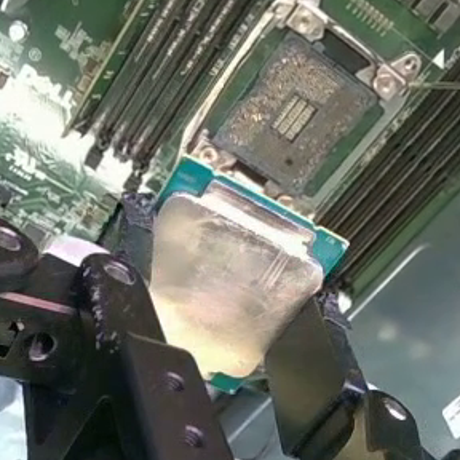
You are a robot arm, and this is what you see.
The estimated depth of the chip near (304, 103) from the camera is 0.283 m.
To fit around the chip near (304, 103), the fingers should spread 0.047 m.
